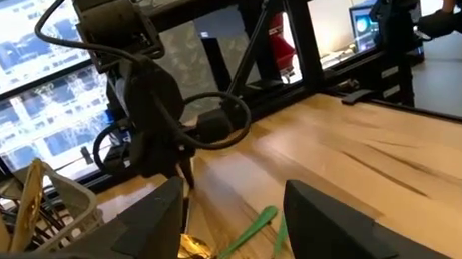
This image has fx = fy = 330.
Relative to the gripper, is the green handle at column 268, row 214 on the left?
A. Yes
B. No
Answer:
B
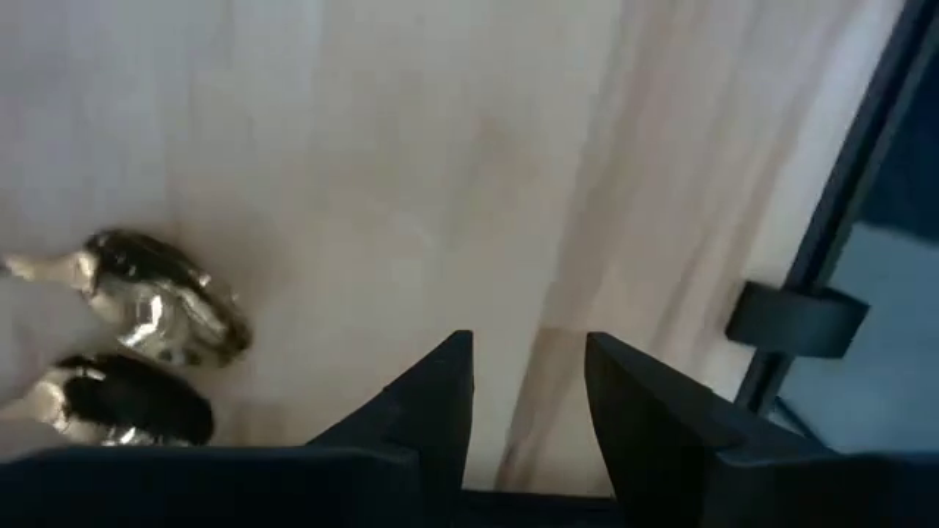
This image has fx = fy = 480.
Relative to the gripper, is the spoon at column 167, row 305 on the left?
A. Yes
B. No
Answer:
A
